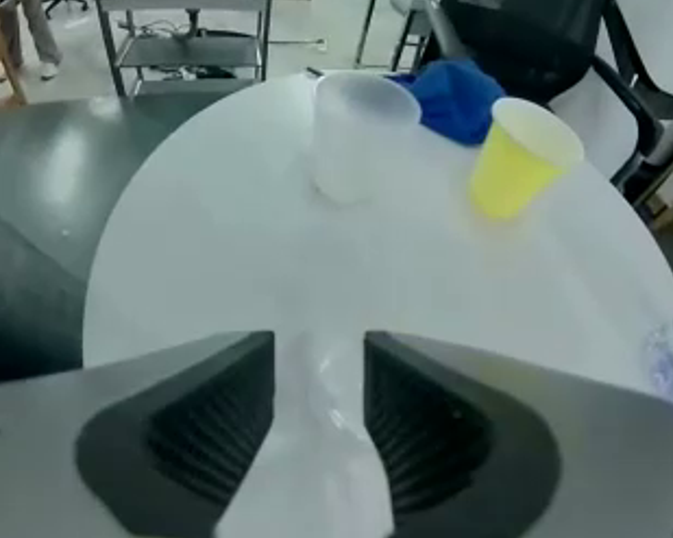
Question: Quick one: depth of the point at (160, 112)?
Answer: 110.3cm

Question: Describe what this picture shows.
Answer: Two open gripper fingers point over a white rounded table with a whitish cup, a yellow cup and a blue item on it, with a black chair and a metal cart behind.

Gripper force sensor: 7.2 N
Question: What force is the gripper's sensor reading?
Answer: The gripper force sensor reads 7.2 N.

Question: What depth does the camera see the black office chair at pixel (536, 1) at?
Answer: 56.8cm

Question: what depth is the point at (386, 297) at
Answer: 20.4cm

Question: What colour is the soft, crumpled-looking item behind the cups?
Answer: It is blue.

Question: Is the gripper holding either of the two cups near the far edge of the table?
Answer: No, neither cup.

